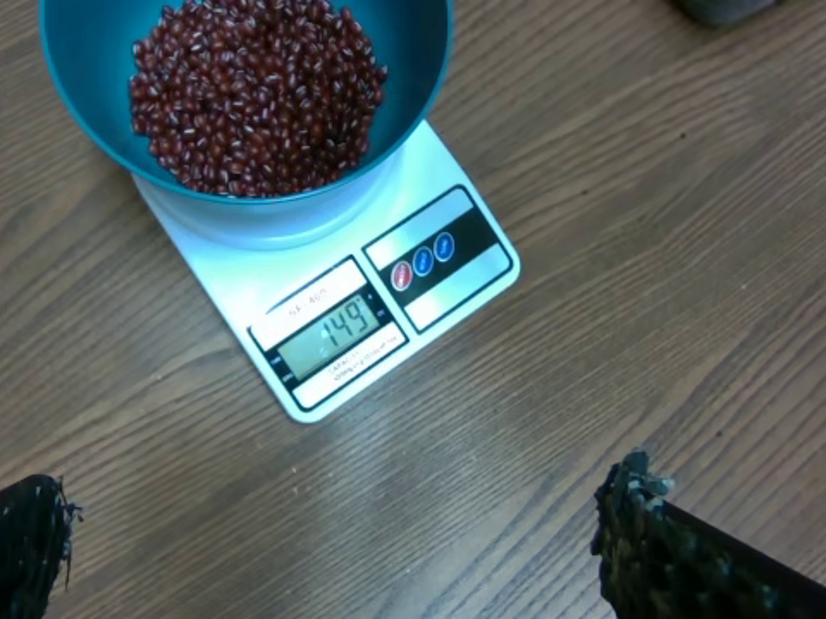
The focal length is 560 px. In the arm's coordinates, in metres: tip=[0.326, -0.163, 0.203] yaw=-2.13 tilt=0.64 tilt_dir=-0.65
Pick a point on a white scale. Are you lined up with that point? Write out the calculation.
White scale: at (343, 274)
Spot straight below the gripper: (310, 444)
Error right in the image ~ 0.015 m
Error up in the image ~ 0.089 m
Image right, in the arm's axes = (cos(yaw), sin(yaw)) = (cos(-2.13), sin(-2.13)) = (-0.531, -0.848)
Image up, in the arm's axes = (-sin(yaw), cos(yaw)) = (0.848, -0.531)
Move = error right * image right + error up * image up = 0.015 * (-0.531, -0.848) + 0.089 * (0.848, -0.531) = (0.068, -0.060) m
Target = tip + move = (0.326, -0.163) + (0.068, -0.060) = (0.394, -0.223) m
Length of the move = sqrt(0.068**2 + (-0.060)**2) = 0.091 m
Lined up (within 0.02 m)? 0.091 >= 0.02, so no
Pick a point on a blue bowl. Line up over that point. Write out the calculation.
Blue bowl: at (90, 28)
Spot straight below the gripper: (310, 444)
Error right in the image ~ -0.102 m
Error up in the image ~ 0.182 m
Image right, in the arm's axes = (cos(yaw), sin(yaw)) = (cos(-2.13), sin(-2.13)) = (-0.531, -0.848)
Image up, in the arm's axes = (-sin(yaw), cos(yaw)) = (0.848, -0.531)
Move = error right * image right + error up * image up = -0.102 * (-0.531, -0.848) + 0.182 * (0.848, -0.531) = (0.208, -0.010) m
Target = tip + move = (0.326, -0.163) + (0.208, -0.010) = (0.534, -0.173) m
Length of the move = sqrt(0.208**2 + (-0.010)**2) = 0.208 m
Lined up already (within 0.02 m)? 0.208 >= 0.02, so no
